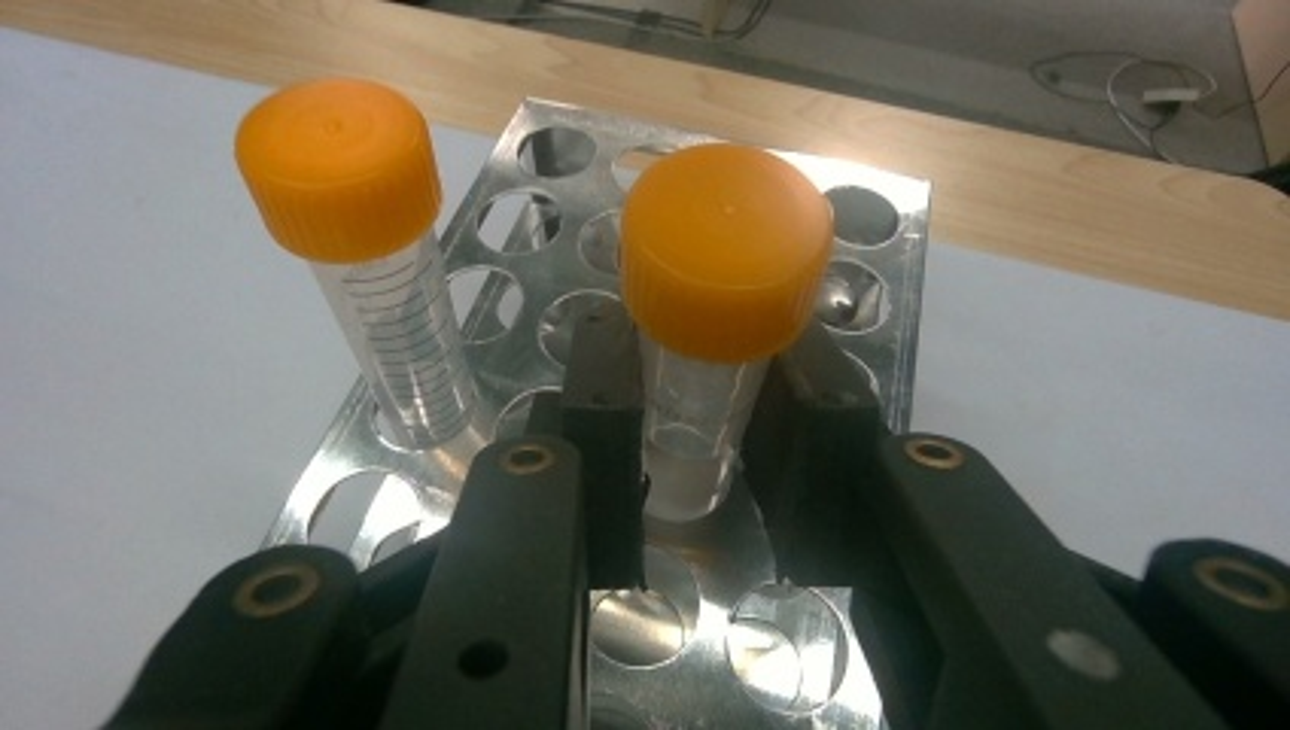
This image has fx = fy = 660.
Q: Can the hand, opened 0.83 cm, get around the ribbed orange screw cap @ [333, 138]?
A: no
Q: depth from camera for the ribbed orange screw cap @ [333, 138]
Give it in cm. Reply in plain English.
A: Relative to the camera, the ribbed orange screw cap @ [333, 138] sits at a depth of 7.3 cm.
